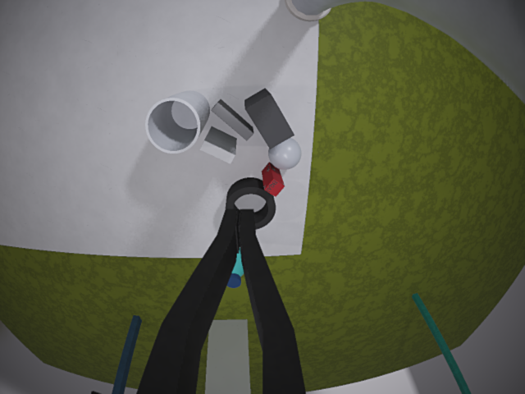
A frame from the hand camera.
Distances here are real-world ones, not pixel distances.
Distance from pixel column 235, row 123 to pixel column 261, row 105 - 8.5 cm
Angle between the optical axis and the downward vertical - 30°
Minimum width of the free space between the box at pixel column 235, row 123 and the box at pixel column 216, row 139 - 2.0 cm
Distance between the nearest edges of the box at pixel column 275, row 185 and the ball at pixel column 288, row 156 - 0.8 cm
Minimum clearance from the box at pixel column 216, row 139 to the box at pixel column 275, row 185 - 8.3 cm
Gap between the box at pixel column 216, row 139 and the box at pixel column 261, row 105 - 5.5 cm
